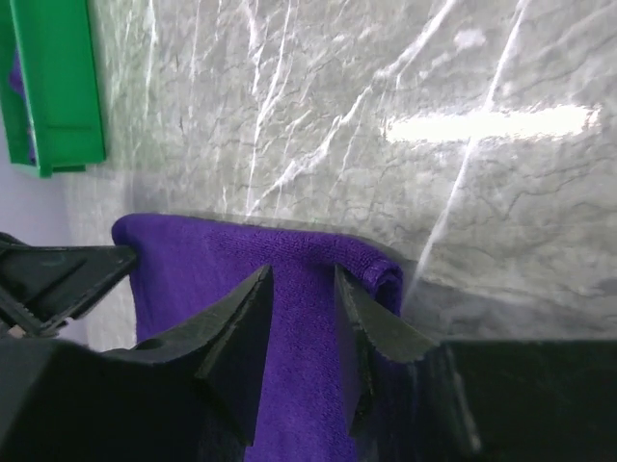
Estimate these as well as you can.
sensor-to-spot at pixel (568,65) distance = 8.9 cm
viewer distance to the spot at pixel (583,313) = 9.4 cm
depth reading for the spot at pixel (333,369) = 16.0 cm
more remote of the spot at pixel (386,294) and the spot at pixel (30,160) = the spot at pixel (30,160)
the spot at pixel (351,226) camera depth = 15.0 cm
